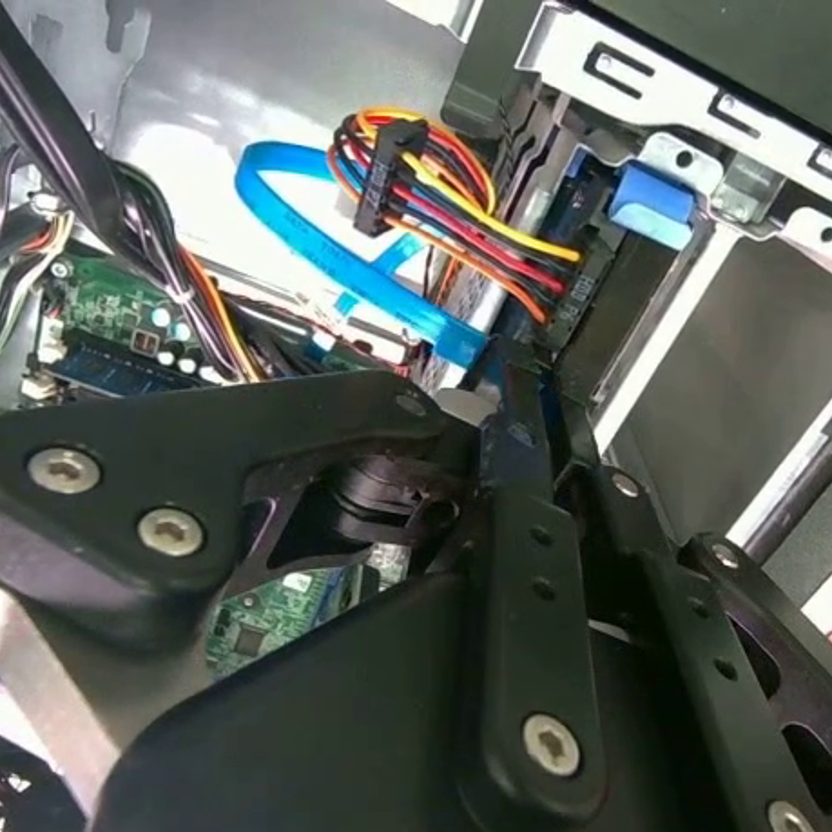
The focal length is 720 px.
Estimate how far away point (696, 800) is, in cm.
6.9
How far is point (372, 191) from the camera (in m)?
0.15
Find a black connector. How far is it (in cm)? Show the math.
Location: (401, 136)
Edges: (374, 237), (406, 121)
Size in the image = sqrt((406 - 374)^2 + (237 - 121)^2) = 120 px
Real size: about 2.5 cm
Depth = focal length * real size / size in the image = 720 * 2.5 / 120 = 15.0 cm
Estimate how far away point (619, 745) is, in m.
0.07
